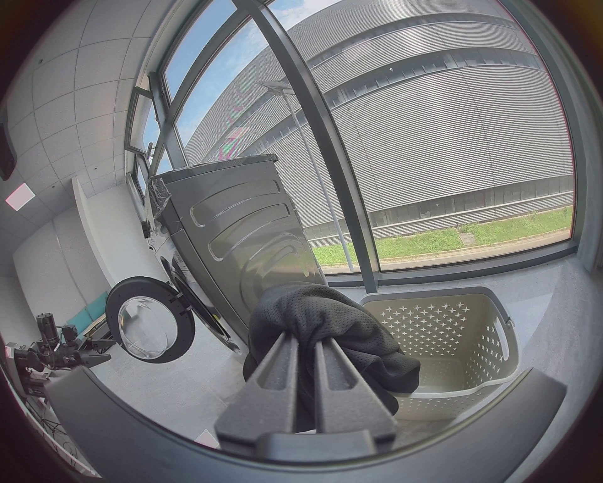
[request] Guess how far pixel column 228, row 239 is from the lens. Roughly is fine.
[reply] From the viewpoint of this photo, pixel column 228, row 239 is 36 cm away.
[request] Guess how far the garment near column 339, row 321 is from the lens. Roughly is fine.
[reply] From the viewpoint of this photo, the garment near column 339, row 321 is 8 cm away.
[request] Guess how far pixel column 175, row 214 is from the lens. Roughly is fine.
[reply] From the viewpoint of this photo, pixel column 175, row 214 is 27 cm away.
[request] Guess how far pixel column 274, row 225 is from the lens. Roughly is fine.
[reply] From the viewpoint of this photo, pixel column 274, row 225 is 48 cm away.
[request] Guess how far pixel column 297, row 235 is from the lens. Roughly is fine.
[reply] From the viewpoint of this photo, pixel column 297, row 235 is 56 cm away.
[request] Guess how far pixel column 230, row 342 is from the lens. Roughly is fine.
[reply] From the viewpoint of this photo, pixel column 230, row 342 is 52 cm away.
